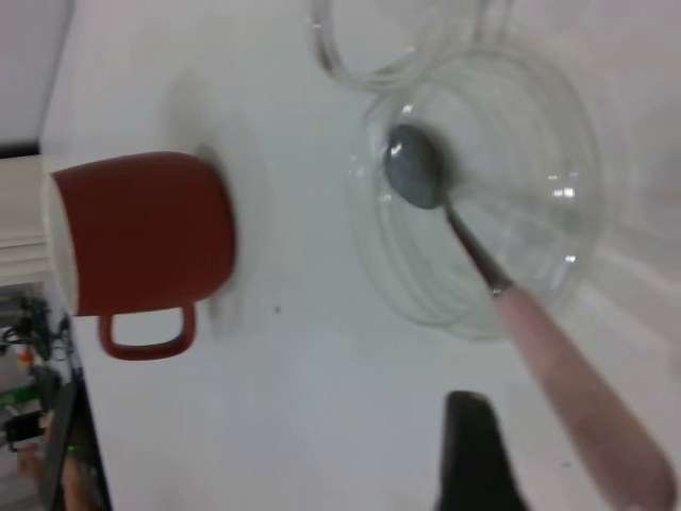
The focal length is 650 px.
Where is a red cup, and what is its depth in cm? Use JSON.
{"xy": [140, 226], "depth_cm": 33.9}
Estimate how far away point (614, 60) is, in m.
0.158
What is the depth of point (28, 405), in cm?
226.2
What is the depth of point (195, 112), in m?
0.397
